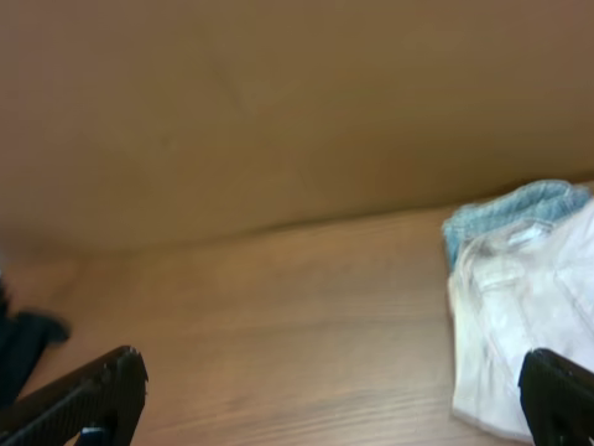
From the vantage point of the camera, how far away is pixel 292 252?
63.6cm

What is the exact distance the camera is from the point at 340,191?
57.9 centimetres

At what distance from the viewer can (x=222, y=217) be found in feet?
2.085

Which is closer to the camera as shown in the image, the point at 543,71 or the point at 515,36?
the point at 515,36

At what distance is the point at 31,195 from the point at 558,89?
2.183ft

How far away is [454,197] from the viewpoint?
59.6 centimetres

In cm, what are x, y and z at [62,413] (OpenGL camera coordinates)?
(-4.0, -3.2, -7.1)

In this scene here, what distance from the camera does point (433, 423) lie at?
461mm

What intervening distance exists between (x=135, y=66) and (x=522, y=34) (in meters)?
0.358

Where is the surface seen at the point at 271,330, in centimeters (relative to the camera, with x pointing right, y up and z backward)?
(-3.5, -15.3, -58.1)

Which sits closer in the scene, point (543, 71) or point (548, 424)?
point (548, 424)

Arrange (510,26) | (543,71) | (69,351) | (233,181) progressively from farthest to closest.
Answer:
(69,351)
(233,181)
(543,71)
(510,26)

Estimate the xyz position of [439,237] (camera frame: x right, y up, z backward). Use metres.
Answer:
(0.211, -0.021, -0.574)

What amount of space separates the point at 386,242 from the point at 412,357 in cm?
17.1

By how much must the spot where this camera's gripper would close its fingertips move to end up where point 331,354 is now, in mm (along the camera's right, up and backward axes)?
(39, -142, -443)

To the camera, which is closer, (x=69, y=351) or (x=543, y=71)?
(x=543, y=71)

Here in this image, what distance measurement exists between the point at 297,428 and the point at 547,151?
484 millimetres

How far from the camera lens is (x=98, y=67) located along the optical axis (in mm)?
379

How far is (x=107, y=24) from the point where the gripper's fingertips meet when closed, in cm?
35.4

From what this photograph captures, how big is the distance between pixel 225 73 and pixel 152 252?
0.422 metres

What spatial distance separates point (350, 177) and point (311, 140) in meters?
0.095

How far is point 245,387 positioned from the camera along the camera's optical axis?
551mm

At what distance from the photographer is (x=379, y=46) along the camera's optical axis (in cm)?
36.4

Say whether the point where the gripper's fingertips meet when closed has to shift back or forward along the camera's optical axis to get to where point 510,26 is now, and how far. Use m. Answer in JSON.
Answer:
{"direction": "forward", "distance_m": 0.250}

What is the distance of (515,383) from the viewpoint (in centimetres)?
40.0

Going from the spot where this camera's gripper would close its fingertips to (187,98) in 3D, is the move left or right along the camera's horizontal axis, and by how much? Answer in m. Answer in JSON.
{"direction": "left", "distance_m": 0.118}

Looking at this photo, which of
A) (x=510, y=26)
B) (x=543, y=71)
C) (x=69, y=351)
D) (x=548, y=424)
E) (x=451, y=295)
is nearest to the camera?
(x=548, y=424)
